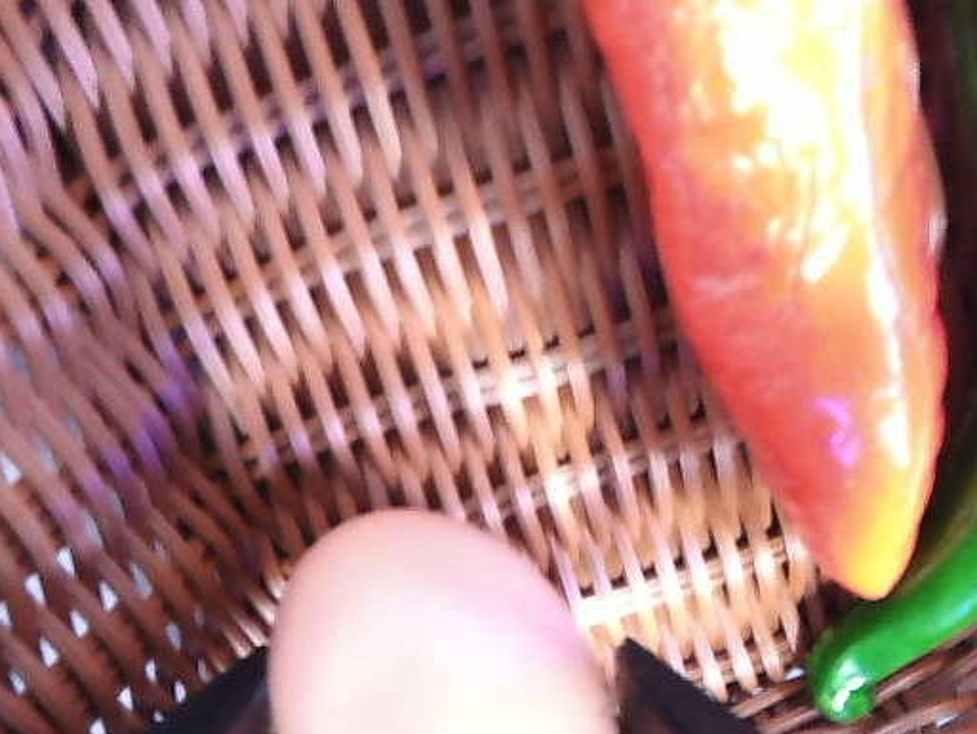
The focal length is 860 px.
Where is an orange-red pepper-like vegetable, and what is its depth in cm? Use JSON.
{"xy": [770, 109], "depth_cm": 8.5}
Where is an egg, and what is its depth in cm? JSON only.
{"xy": [444, 710], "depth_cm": 10.1}
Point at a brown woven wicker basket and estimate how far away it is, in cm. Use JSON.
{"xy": [202, 281], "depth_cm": 11.8}
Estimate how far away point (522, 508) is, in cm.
13.4
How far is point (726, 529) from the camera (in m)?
0.137
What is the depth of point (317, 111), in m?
0.110
